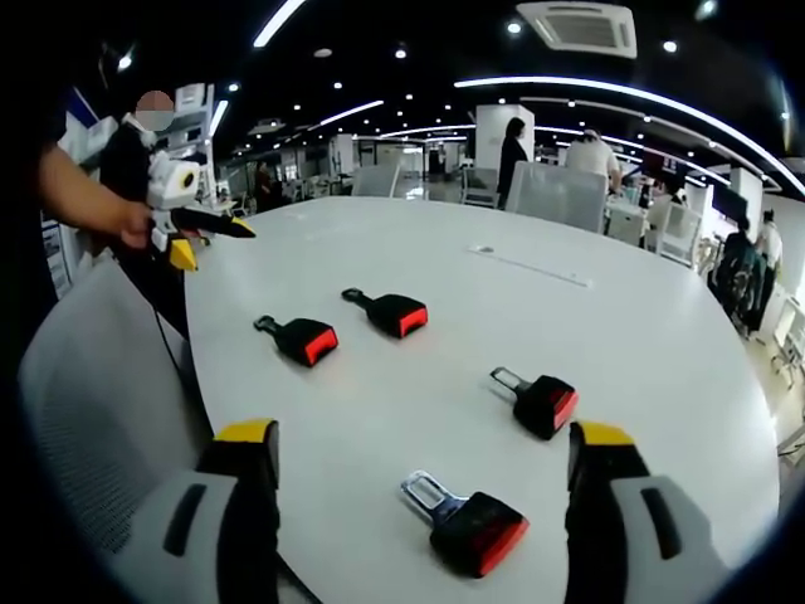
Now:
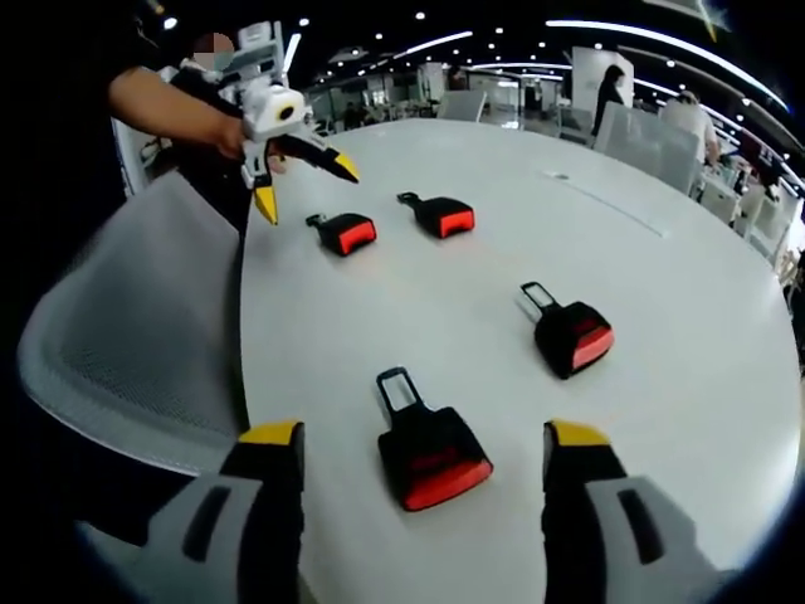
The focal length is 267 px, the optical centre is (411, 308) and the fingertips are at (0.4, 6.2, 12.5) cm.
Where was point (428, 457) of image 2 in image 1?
[483, 534]
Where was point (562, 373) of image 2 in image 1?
[546, 436]
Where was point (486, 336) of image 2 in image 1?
[473, 424]
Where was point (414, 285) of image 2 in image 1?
[391, 389]
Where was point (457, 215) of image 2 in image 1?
[413, 314]
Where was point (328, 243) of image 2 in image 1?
[289, 352]
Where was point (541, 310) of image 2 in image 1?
[514, 391]
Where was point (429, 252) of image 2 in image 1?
[392, 353]
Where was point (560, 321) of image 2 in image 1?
[536, 397]
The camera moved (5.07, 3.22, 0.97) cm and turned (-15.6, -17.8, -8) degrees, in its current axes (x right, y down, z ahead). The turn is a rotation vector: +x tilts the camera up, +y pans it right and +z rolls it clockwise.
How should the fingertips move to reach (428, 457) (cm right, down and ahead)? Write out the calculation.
Same point in image 1: (483, 534)
Lens distortion: large, but it mostly cancels out here
With the camera's turn undone = (483, 534) rotated by (15.6, 17.8, 8) degrees = (533, 459)
Parallax in x = 533 - 428 = 105 px
Pixels from centre = 533 - 411 = 122 px
Depth = (focal length * move right - pixels from centre * move ahead) / parallax = (267 * 5.07 - 122 * 0.97) / 105 = (1353.69 - 118.34) / 105 = 1235.35 / 105 = 11.8 cm
Right of the camera: about 0.9 cm
Down from the camera: about 7.4 cm
From the fingertips = (right, down, depth) - fingertips = (0.9, 7.4, 11.8) - (0.4, 6.2, 12.5) = (0.5, 1.2, -0.7) cm
Between the fingers? maybe
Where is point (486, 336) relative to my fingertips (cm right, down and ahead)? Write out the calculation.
Same point in image 1: (473, 424)
Lens distortion: small
With the camera's turn undone = (473, 424) rotated by (15.6, 17.8, 8) degrees = (547, 366)
Parallax in x = 547 - 486 = 61 px
Pixels from centre = 547 - 411 = 136 px
Depth = (focal length * move right - pixels from centre * move ahead) / parallax = (267 * 5.07 - 136 * 0.97) / 61 = (1353.69 - 131.92) / 61 = 1221.77 / 61 = 20.0 cm
Right of the camera: about 5.8 cm
Down from the camera: about 2.2 cm
From the fingertips = (right, down, depth) - fingertips = (5.8, 2.2, 20.0) - (0.4, 6.2, 12.5) = (5.4, -4.0, 7.5) cm
Between the fingers? no
